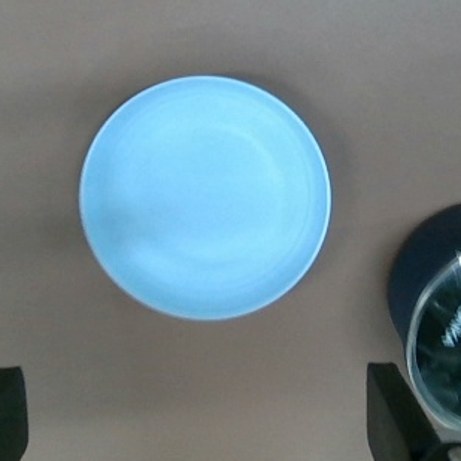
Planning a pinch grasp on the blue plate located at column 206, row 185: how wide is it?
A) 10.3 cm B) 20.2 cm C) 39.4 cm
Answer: B
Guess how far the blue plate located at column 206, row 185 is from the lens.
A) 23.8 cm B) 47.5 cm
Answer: B
